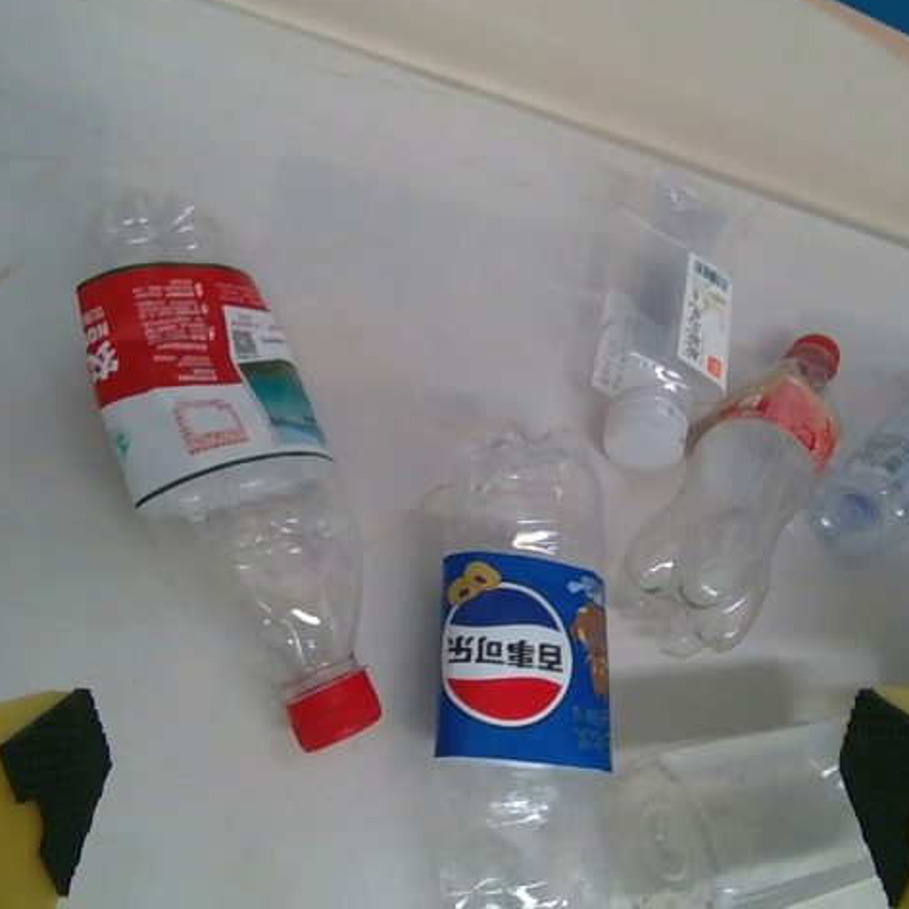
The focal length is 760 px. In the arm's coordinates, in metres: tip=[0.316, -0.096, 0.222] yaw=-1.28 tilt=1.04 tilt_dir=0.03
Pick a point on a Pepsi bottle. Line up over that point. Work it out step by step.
Pepsi bottle: at (521, 754)
Spot straight below the gripper: (229, 837)
Gap right in the picture ≈ 0.090 m
Gap up in the picture ≈ 0.025 m
Picture right, in the arm's axes = (cos(yaw), sin(yaw)) = (cos(-1.28), sin(-1.28)) = (0.287, -0.958)
Picture up, in the arm's axes = (-sin(yaw), cos(yaw)) = (0.958, 0.287)
Move = gap right · picture right + gap up · picture up = 0.090 · (0.287, -0.958) + 0.025 · (0.958, 0.287) = (0.050, -0.079) m
New position = tip + move = (0.316, -0.096) + (0.050, -0.079) = (0.366, -0.175) m
Length of the move = √(0.050² + (-0.079)²) = 0.093 m
Lined up already (within 0.02 m)? 0.093 ≥ 0.02, so no
